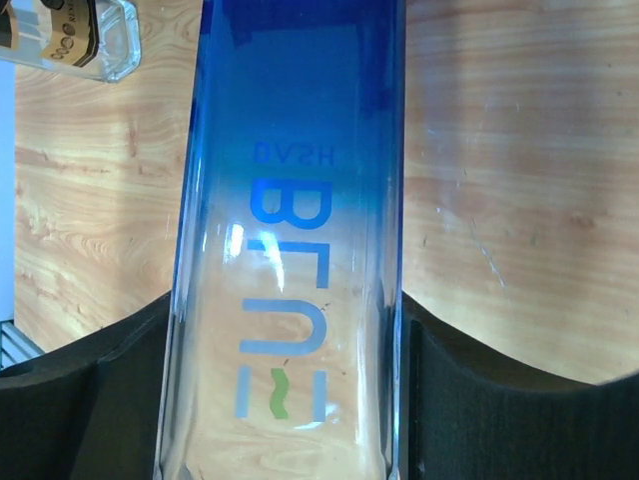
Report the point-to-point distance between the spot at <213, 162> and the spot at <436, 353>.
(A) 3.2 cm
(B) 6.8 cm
(B)

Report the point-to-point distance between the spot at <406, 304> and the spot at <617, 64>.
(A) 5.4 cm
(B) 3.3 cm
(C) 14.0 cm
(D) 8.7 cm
(C)

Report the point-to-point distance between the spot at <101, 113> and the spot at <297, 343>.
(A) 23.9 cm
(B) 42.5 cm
(B)

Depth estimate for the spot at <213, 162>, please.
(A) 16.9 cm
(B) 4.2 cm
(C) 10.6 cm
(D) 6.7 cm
(C)

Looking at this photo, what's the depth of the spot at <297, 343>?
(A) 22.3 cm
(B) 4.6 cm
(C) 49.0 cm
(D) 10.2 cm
(D)

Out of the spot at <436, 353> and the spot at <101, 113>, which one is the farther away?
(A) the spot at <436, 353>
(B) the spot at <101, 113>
(B)

